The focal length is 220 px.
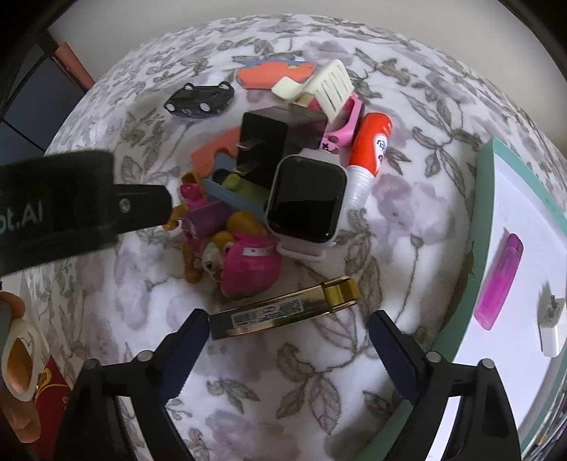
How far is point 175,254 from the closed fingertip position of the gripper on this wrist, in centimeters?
8.8

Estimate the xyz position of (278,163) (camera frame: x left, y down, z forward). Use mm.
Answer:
(4, -42, 99)

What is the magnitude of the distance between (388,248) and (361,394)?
0.094 m

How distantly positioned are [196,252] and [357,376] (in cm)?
12.0

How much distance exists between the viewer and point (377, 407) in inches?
4.10

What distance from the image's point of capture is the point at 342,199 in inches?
3.60

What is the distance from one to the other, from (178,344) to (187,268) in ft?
0.207

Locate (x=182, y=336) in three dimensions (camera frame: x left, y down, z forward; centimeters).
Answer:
(4.2, 3.5, 7.6)

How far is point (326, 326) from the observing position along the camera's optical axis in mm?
120

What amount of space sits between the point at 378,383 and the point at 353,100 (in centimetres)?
20.0

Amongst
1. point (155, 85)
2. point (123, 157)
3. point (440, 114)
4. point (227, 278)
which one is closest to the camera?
point (227, 278)

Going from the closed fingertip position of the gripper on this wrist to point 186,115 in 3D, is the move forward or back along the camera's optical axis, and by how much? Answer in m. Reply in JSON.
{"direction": "forward", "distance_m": 0.035}

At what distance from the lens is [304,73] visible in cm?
14.3

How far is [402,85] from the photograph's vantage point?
153 millimetres

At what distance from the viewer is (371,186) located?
123 mm

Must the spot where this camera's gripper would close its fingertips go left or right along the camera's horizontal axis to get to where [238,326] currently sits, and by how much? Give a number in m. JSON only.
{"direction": "left", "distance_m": 0.026}

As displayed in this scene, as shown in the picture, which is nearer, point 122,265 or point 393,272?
point 393,272

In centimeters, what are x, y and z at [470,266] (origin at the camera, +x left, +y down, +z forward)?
(-11.6, 1.0, 10.2)

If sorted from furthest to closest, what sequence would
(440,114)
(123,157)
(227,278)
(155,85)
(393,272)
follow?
(155,85) → (123,157) → (440,114) → (393,272) → (227,278)

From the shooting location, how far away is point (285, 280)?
0.423ft

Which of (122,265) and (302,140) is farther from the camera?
(122,265)

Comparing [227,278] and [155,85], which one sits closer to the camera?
[227,278]

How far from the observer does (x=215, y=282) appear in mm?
133

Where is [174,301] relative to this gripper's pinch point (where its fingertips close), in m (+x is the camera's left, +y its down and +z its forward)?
(0.079, -0.001, 0.004)

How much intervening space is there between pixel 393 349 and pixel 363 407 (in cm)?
6.5

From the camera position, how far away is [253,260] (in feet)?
0.318

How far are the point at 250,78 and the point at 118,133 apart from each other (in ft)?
0.614
